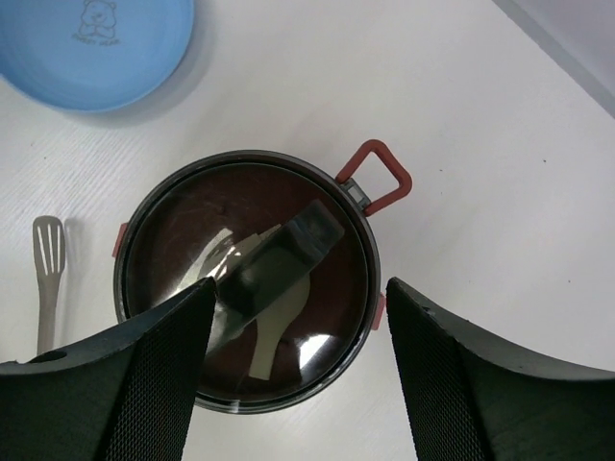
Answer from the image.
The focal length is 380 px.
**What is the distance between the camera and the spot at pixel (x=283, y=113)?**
37.8 centimeters

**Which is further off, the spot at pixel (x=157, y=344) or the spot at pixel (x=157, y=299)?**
the spot at pixel (x=157, y=299)

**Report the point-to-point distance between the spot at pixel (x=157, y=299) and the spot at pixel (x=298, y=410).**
23.8 centimeters

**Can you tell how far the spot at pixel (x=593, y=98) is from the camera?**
40.2 centimeters

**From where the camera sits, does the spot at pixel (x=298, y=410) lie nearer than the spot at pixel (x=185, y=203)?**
no

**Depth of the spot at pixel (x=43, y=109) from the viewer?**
36.2 centimeters

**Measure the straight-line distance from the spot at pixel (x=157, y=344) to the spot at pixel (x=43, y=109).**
37.7 centimeters

